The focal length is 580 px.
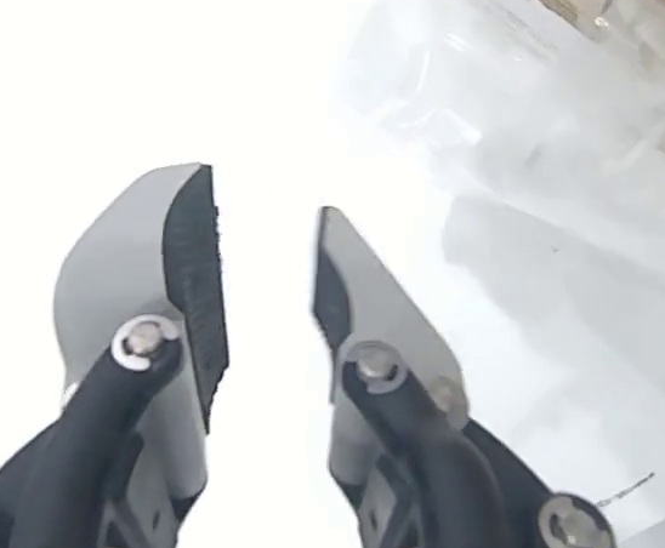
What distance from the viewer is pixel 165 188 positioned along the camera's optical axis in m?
0.111

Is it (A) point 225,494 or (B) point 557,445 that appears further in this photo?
(A) point 225,494

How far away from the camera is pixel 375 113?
270 millimetres

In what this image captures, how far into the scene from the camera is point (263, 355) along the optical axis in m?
0.313

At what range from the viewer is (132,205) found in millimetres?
107

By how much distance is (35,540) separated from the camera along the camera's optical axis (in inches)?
2.53

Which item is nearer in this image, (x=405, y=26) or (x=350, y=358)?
(x=350, y=358)

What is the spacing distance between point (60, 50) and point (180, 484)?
1.037ft

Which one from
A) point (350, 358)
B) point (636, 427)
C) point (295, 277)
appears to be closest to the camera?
point (350, 358)

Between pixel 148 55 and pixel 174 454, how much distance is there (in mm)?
271

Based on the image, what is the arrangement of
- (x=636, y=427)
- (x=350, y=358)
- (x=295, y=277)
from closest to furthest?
1. (x=350, y=358)
2. (x=636, y=427)
3. (x=295, y=277)

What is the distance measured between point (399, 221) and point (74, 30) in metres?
0.224

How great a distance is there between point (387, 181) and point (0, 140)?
0.849 ft

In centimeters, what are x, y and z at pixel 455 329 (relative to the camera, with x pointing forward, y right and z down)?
(27.6, 5.6, 2.5)

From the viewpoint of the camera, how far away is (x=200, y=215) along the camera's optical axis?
0.383 feet

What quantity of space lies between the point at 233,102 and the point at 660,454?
25.0 cm

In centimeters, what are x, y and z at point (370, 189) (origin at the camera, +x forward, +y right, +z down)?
(27.8, 1.8, -4.0)

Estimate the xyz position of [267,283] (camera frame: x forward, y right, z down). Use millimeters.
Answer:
(305, -34, 5)

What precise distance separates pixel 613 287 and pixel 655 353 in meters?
0.031

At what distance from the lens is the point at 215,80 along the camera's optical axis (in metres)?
0.294

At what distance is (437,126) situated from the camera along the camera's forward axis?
262mm

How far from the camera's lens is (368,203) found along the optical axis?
279 millimetres
